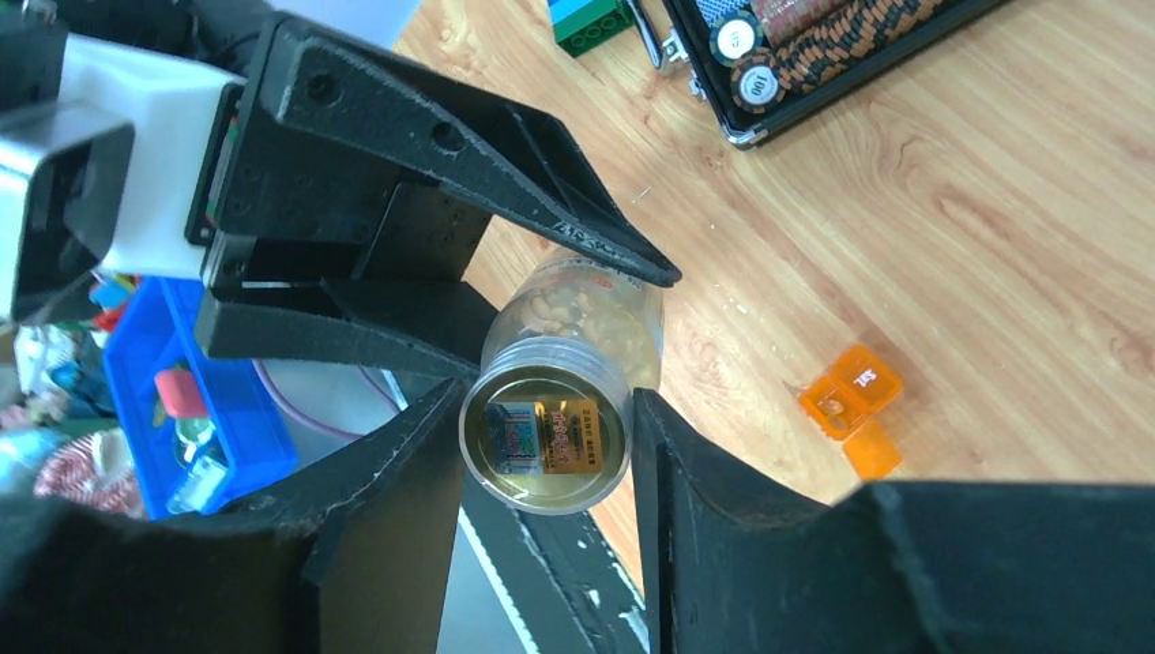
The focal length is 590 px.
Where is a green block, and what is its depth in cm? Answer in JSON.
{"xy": [575, 26], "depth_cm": 51.3}
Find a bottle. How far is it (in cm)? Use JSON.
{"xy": [571, 353], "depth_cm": 12.9}
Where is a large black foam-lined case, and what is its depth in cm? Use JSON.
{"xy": [748, 128], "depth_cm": 41.9}
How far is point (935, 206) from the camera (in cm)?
38.4
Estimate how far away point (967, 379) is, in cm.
36.8
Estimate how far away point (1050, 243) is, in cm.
35.1
